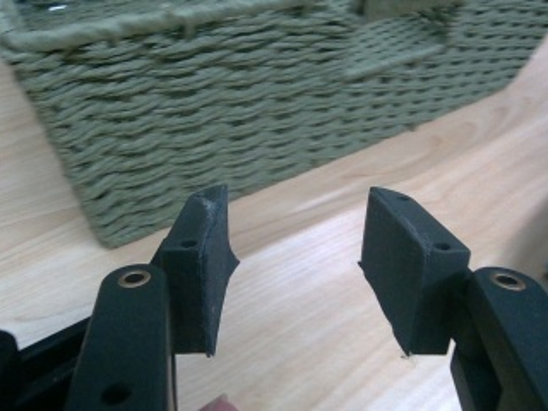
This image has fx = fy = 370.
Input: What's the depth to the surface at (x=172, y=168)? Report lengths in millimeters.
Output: The depth is 188 mm.
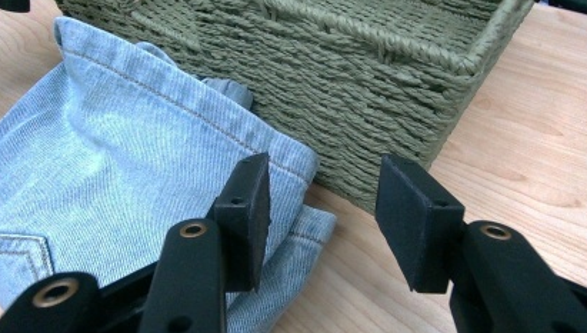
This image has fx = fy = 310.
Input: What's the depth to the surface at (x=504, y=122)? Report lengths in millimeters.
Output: The depth is 244 mm.
